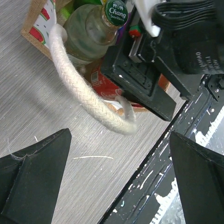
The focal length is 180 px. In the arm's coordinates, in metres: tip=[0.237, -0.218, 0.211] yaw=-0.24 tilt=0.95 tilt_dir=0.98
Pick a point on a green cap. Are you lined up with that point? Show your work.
Green cap: at (115, 12)
Spot straight below the gripper: (72, 120)
Offset right in the picture ≈ 0.007 m
Offset up in the picture ≈ 0.114 m
Picture right, in the arm's axes = (cos(yaw), sin(yaw)) = (cos(-0.24), sin(-0.24)) = (0.971, -0.238)
Picture up, in the arm's axes = (-sin(yaw), cos(yaw)) = (0.238, 0.971)
Move = offset right × picture right + offset up × picture up = 0.007 × (0.971, -0.238) + 0.114 × (0.238, 0.971) = (0.034, 0.109) m
New position = tip + move = (0.237, -0.218) + (0.034, 0.109) = (0.271, -0.109) m
Distance to move = √(0.034² + 0.109²) = 0.114 m
Lined up (within 0.02 m)? 0.114 ≥ 0.02, so no
